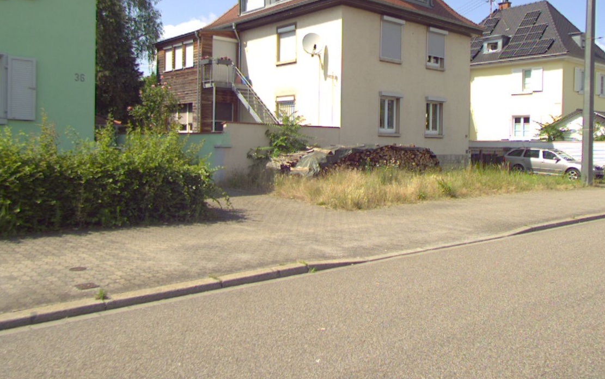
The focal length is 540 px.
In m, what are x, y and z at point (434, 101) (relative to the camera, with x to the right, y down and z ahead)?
(6.17, -3.96, 25.17)

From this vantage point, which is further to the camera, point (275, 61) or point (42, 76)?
point (275, 61)

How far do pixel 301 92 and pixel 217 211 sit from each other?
40.3 feet

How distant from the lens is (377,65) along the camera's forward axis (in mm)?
21988

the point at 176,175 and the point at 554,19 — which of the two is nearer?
the point at 176,175

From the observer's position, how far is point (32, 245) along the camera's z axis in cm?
739

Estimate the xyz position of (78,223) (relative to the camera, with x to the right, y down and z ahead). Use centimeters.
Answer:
(-374, 54, 897)

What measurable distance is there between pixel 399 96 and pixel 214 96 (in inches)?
334

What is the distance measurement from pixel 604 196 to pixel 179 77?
60.9 ft

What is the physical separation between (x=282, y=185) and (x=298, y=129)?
4.61 meters

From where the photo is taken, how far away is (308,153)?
668 inches

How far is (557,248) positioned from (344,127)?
1300 centimetres

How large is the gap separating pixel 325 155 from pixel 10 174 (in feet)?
32.3

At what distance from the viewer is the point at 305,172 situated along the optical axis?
14955 mm

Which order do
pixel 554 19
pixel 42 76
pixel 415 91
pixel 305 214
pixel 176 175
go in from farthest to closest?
pixel 554 19
pixel 415 91
pixel 42 76
pixel 305 214
pixel 176 175

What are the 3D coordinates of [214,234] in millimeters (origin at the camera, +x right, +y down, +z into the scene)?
(-1418, 694, 8744)

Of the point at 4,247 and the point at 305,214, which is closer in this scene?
the point at 4,247

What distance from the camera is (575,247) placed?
8749 mm

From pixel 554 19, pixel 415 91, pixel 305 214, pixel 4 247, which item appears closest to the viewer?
pixel 4 247

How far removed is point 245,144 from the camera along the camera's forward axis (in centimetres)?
1801

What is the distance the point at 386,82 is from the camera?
2241 centimetres

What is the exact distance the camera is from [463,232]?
401 inches

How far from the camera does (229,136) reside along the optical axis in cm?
1758
